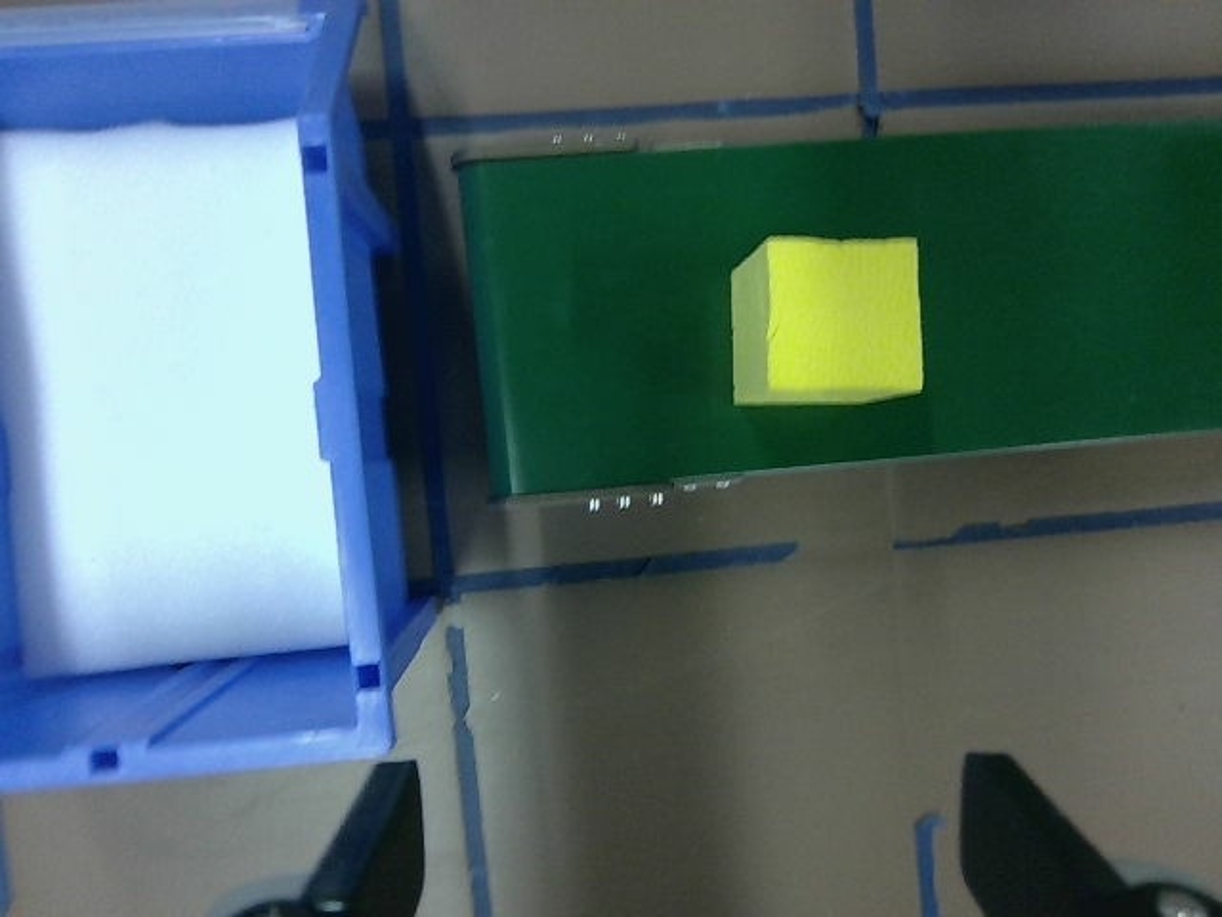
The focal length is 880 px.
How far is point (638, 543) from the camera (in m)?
0.462
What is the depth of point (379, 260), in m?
0.450
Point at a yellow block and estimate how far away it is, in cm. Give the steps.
Pixel: (825, 310)
Endpoints: (734, 321), (919, 318)
Apparent span = sqrt((919 - 734)**2 + (321 - 318)**2) = 185 px
Actual span ~ 7.7 cm
Depth = focal length * actual span / apparent span = 880 * 7.7 / 185 = 36.6 cm
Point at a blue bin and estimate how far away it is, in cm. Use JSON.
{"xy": [83, 67], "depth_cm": 38.2}
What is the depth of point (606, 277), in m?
0.390
